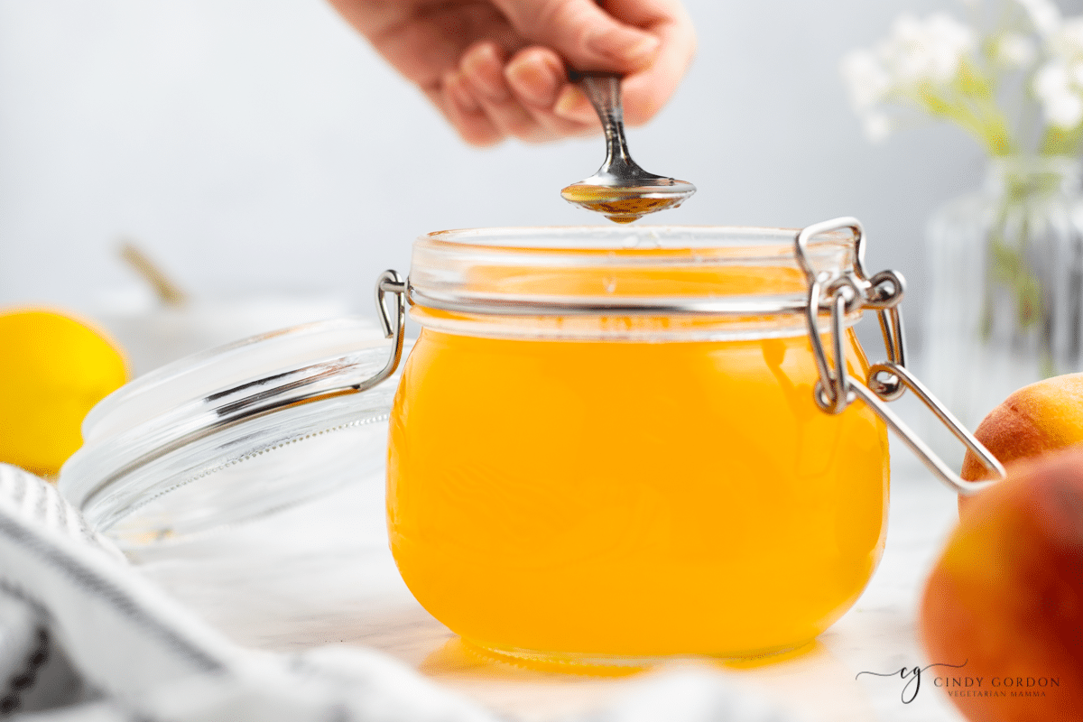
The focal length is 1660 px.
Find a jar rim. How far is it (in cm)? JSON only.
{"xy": [621, 278], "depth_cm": 34.0}
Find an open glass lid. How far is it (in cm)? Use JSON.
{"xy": [234, 432], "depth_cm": 37.8}
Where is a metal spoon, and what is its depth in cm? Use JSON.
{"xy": [619, 167], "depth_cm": 43.2}
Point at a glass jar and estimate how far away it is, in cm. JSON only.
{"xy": [559, 439], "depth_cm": 32.7}
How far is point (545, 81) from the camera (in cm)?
50.9
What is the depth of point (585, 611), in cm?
32.6
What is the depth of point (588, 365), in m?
0.330
